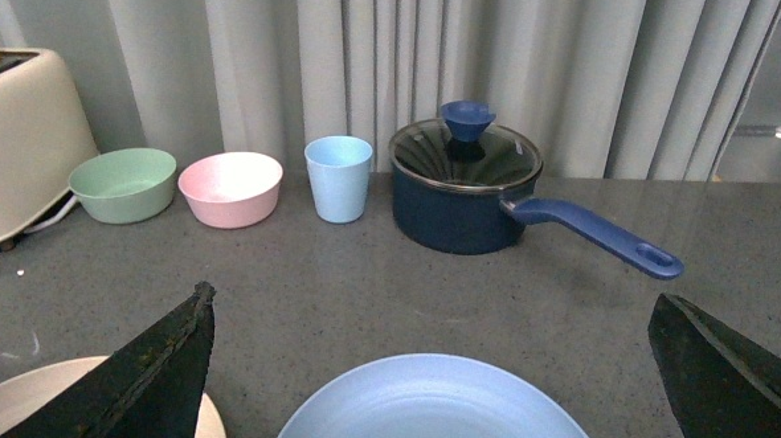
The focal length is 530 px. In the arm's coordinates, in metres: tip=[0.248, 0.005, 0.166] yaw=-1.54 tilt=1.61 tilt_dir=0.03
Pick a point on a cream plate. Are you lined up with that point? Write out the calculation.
Cream plate: at (16, 398)
Where the gripper would land if lowered vertically: below the picture
Offset right in the picture ≈ -0.274 m
Offset up in the picture ≈ 0.179 m
Picture right, in the arm's axes = (cos(yaw), sin(yaw)) = (cos(-1.54), sin(-1.54)) = (0.031, -1.000)
Picture up, in the arm's axes = (-sin(yaw), cos(yaw)) = (1.000, 0.031)
Move = offset right × picture right + offset up × picture up = -0.274 × (0.031, -1.000) + 0.179 × (1.000, 0.031) = (0.171, 0.280) m
Target = tip + move = (0.248, 0.005) + (0.171, 0.280) = (0.419, 0.285) m
Length of the move = √(0.171² + 0.280²) = 0.328 m
Lined up (within 0.02 m)? 0.328 ≥ 0.02, so no
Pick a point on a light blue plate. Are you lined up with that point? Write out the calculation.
Light blue plate: at (436, 436)
Where the gripper would land if lowered vertically: below the picture
Offset right in the picture ≈ 0.023 m
Offset up in the picture ≈ 0.168 m
Picture right, in the arm's axes = (cos(yaw), sin(yaw)) = (cos(-1.54), sin(-1.54)) = (0.031, -1.000)
Picture up, in the arm's axes = (-sin(yaw), cos(yaw)) = (1.000, 0.031)
Move = offset right × picture right + offset up × picture up = 0.023 × (0.031, -1.000) + 0.168 × (1.000, 0.031) = (0.169, -0.018) m
Target = tip + move = (0.248, 0.005) + (0.169, -0.018) = (0.417, -0.013) m
Length of the move = √(0.169² + (-0.018)²) = 0.170 m
Lined up (within 0.02 m)? 0.170 ≥ 0.02, so no
